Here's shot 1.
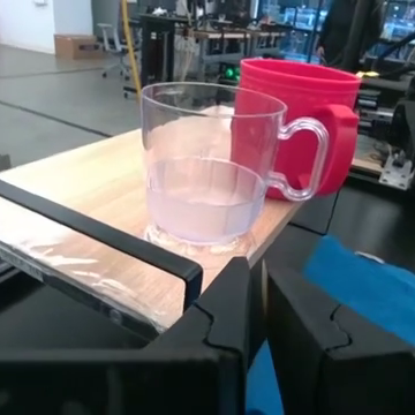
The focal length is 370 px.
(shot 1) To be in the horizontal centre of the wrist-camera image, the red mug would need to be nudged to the left.
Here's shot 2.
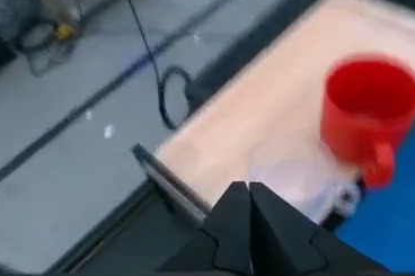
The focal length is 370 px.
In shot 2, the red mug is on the right.
